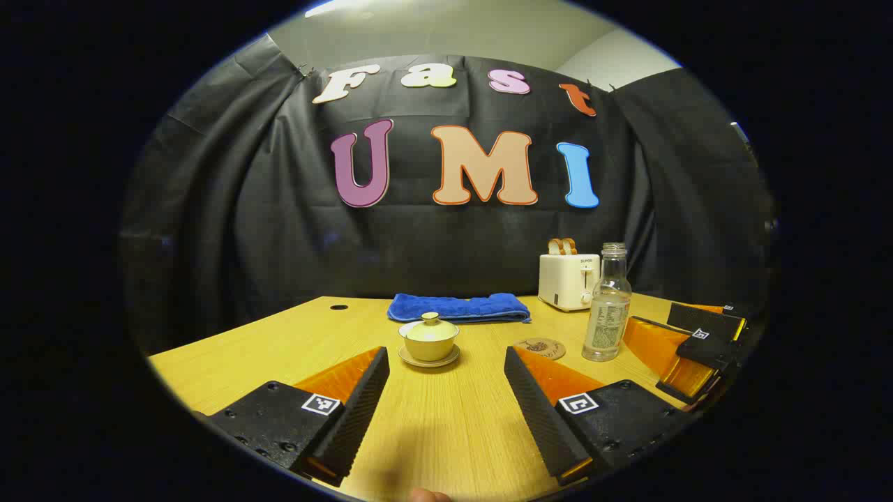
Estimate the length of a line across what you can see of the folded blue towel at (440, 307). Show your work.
True size ≈ 31.5 cm
Endpoints: (388, 307), (527, 307)
Apparent size = 527 - 388 = 139 px
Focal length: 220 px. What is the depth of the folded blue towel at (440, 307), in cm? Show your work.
Depth = focal length × true size / apparent size = 220 × 31.5 / 139 = 49.9 cm
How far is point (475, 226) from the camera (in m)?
0.662
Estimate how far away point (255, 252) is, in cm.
53.4
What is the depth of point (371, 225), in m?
0.665
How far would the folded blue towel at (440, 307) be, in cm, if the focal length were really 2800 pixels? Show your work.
Depth = focal length × true size / apparent size = 2800 × 31.5 / 139 = 634.5 cm
